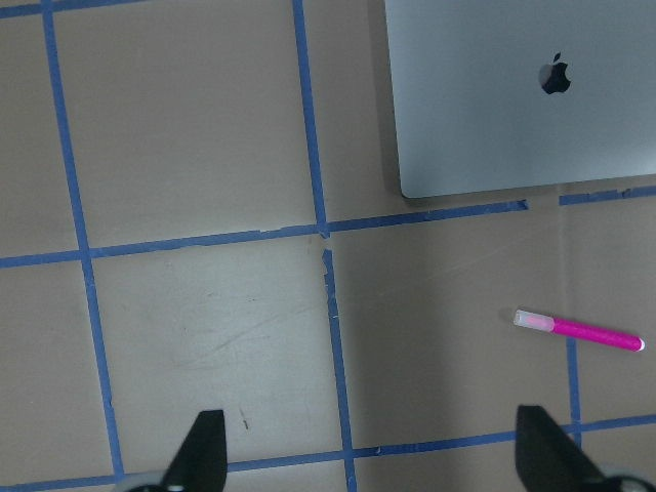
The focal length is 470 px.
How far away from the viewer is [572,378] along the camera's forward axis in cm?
49.3

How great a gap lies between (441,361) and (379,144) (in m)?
0.230

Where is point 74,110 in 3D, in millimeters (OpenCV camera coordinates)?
(-251, -131, 460)

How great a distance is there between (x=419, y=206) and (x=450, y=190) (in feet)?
0.110

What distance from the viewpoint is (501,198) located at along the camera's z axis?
47.2 centimetres

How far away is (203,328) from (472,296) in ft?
0.903

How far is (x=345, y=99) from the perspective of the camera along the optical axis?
461mm

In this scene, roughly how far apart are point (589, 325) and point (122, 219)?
486 mm

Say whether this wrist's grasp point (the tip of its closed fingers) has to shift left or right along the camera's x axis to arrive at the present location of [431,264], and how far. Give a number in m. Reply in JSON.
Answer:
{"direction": "right", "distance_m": 0.088}

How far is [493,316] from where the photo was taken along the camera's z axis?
1.591ft

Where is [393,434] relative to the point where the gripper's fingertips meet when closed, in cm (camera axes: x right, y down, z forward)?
(5.2, 14.0, 33.6)

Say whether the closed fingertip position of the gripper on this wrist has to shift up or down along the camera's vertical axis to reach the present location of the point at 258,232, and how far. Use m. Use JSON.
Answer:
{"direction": "up", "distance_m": 0.071}

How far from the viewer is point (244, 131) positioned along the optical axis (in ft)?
1.521

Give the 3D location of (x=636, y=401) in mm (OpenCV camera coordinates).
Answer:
(320, 165, 497)

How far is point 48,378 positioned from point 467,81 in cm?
51.6

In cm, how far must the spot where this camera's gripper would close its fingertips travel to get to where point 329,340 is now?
32.8

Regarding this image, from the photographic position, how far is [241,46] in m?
0.455

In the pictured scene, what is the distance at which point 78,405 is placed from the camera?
0.490 m

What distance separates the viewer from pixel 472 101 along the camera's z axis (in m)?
0.455

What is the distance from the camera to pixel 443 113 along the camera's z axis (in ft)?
1.497

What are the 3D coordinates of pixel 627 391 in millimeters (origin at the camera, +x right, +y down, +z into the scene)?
(310, 153, 496)

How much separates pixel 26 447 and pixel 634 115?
2.308 ft
